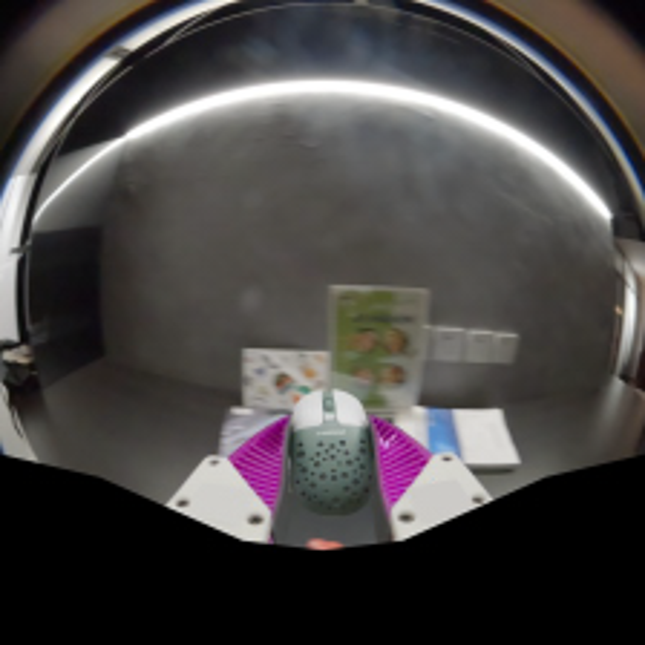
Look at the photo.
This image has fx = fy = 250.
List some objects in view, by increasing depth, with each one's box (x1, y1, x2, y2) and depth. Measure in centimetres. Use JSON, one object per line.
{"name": "blue and white book", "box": [394, 406, 521, 469], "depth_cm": 43.8}
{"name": "green picture book", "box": [328, 285, 429, 412], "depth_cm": 54.8}
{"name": "white wall socket", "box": [492, 334, 518, 366], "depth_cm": 58.9}
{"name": "white wall socket", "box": [464, 331, 492, 363], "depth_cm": 59.8}
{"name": "white wall socket", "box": [426, 328, 464, 363], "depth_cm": 60.8}
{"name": "white illustrated card", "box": [242, 348, 328, 412], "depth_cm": 61.3}

